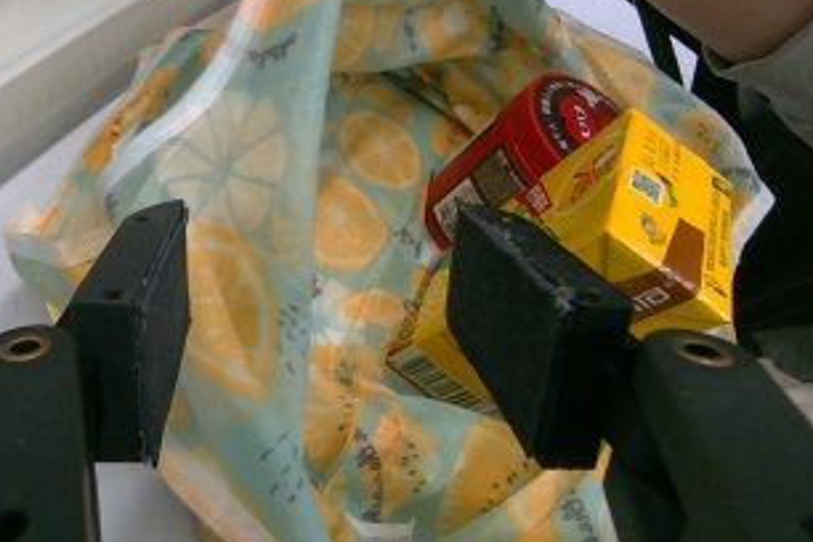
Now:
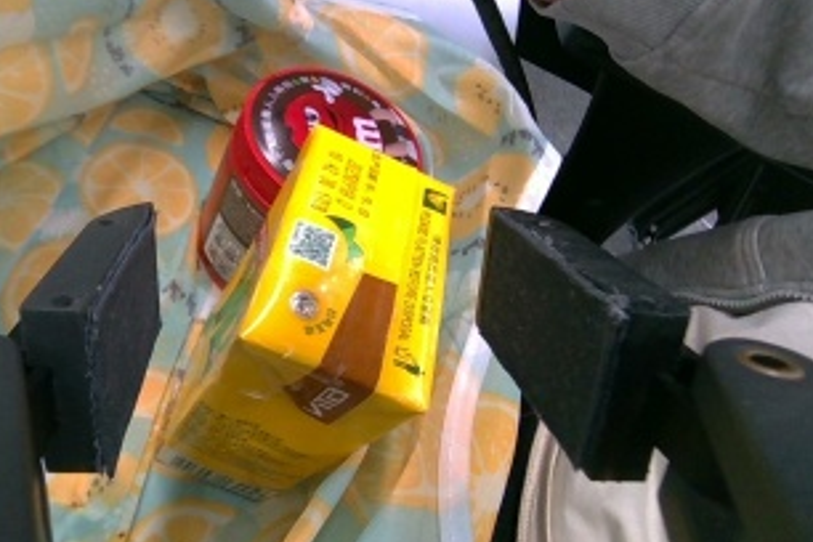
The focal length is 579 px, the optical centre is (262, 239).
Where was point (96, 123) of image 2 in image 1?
[352, 87]
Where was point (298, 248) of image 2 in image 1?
[638, 186]
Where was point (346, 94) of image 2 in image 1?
[602, 104]
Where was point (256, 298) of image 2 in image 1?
[613, 208]
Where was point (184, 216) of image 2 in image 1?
[412, 180]
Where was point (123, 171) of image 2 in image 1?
[368, 131]
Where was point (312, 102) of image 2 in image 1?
[578, 102]
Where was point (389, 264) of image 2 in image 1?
[697, 217]
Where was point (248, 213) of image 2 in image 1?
[508, 180]
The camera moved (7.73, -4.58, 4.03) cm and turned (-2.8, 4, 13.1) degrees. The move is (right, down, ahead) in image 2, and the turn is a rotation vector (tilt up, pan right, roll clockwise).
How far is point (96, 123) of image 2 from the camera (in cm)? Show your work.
In image 1: (352, 87)
Lens distortion: small
Corrected for the turn = (352, 87) rotated by (2.8, -4, -13.1) degrees = (272, 46)
Parallax in x = 272 - 96 = 176 px
Pixels from centre = 272 - 262 = 10 px
Depth = (focal length * move right - pixels from centre * move ahead) / parallax = (579 * 7.73 - 10 * 4.03) / 176 = (4475.67 - 40.3) / 176 = 4435.37 / 176 = 25.2 cm
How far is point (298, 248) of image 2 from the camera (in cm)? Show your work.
In image 1: (638, 186)
Lens distortion: small
Corrected for the turn = (638, 186) rotated by (2.8, -4, -13.1) degrees = (562, 83)
Parallax in x = 562 - 298 = 264 px
Pixels from centre = 562 - 262 = 300 px
Depth = (focal length * move right - pixels from centre * move ahead) / parallax = (579 * 7.73 - 300 * 4.03) / 264 = (4475.67 - 1209) / 264 = 3266.67 / 264 = 12.4 cm
